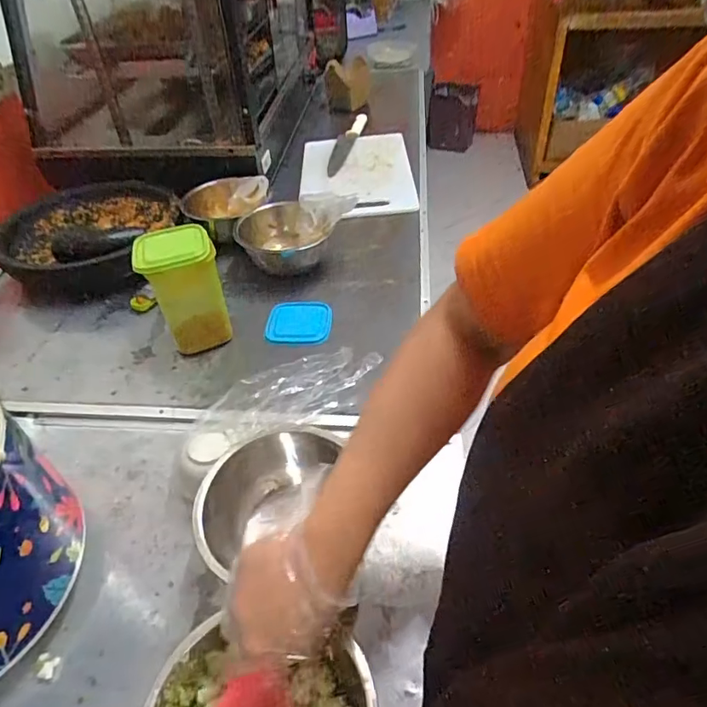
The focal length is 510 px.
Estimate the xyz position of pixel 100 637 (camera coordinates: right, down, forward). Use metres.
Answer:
(-0.246, 0.277, 0.502)

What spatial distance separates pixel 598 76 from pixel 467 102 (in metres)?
0.61

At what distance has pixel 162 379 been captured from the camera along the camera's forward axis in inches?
28.01

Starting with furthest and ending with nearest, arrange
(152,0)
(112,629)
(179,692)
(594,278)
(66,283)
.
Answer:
(152,0), (66,283), (112,629), (179,692), (594,278)

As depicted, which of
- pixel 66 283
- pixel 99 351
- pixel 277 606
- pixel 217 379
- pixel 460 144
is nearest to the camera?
pixel 277 606

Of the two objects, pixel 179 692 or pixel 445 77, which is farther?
pixel 445 77

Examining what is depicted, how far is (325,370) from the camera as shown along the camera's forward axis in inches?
22.04

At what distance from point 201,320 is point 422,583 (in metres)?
0.50

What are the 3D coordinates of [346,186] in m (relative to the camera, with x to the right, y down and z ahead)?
(-0.016, -0.363, 1.118)

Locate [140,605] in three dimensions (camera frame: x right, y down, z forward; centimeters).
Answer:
(-21.4, 25.3, 51.7)

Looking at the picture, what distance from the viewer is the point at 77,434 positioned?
66.3 cm

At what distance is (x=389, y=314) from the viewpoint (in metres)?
0.83

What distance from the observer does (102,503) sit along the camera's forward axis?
596 mm

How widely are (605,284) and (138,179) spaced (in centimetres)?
105.7

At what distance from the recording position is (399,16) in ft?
6.55

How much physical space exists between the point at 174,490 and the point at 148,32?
1052mm

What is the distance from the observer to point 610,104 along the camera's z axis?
2.35 metres

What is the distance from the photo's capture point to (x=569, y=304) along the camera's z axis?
0.26 m

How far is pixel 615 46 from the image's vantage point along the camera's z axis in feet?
7.26

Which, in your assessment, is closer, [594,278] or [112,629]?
[594,278]

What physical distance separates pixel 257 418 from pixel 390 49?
61.90 inches

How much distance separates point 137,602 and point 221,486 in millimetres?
140

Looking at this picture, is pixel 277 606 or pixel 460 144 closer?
pixel 277 606
